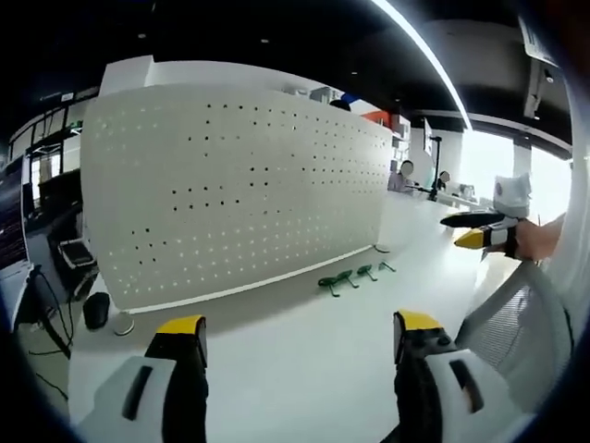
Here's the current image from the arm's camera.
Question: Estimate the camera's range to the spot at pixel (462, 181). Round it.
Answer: Around 141 inches.

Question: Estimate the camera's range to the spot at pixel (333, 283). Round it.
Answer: Around 16 inches.

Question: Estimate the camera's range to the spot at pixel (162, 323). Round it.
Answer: Around 10 inches.

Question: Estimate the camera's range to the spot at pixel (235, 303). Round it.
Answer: Around 13 inches.

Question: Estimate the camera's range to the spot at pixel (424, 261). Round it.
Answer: Around 19 inches.

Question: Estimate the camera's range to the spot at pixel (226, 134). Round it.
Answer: Around 11 inches.

